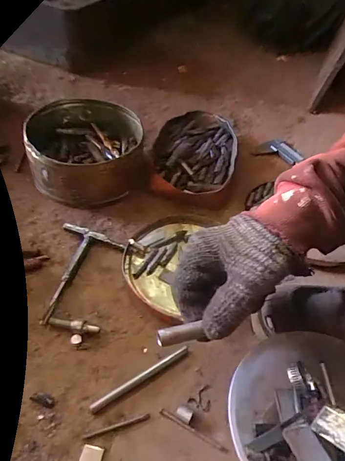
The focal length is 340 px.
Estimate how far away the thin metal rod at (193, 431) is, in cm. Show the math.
Edge pixels: (160, 410), (228, 451)
Actual span ≈ 8.2 cm
Apparent span = √((228 − 160)² + (451 − 410)²) = 79 px
Depth = focal length × actual span ÷ apparent span = 340 × 8.2 ÷ 79 = 35.3 cm
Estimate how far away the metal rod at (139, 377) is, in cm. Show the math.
Edge pixels: (90, 411), (188, 348)
Actual span ≈ 13.0 cm
Apparent span = √((188 − 90)² + (411 − 348)²) = 117 px
Depth = focal length × actual span ÷ apparent span = 340 × 13.0 ÷ 117 = 37.8 cm
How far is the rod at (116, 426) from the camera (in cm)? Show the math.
Edge pixels: (82, 437), (150, 416)
Actual span ≈ 7.2 cm
Apparent span = √((150 − 82)² + (437 − 416)²) = 71 px
Depth = focal length × actual span ÷ apparent span = 340 × 7.2 ÷ 71 = 34.5 cm
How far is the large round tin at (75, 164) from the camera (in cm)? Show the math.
Edge pixels: (26, 153), (144, 153)
Actual span ≈ 20.3 cm
Apparent span = 144 − 26 = 118 px
Depth = focal length × actual span ÷ apparent span = 340 × 20.3 ÷ 118 = 58.5 cm
